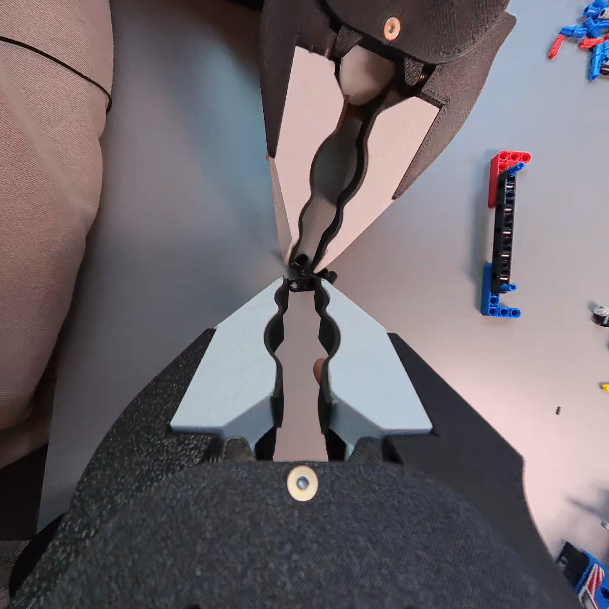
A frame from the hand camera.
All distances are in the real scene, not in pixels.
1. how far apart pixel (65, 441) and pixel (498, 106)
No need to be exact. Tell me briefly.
Best guess: 16 inches.
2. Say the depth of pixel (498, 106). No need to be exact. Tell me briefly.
Roughly 8 inches.
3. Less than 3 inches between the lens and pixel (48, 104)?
no
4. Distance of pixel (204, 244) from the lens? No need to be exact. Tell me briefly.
Depth: 7 inches.
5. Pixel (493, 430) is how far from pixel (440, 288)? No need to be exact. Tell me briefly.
~6 inches
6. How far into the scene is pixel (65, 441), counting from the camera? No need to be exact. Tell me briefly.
7 inches, roughly.
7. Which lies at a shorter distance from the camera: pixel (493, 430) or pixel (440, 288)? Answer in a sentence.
The closer one is pixel (493, 430).
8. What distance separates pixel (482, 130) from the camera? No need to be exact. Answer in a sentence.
The camera is 8 inches from pixel (482, 130).
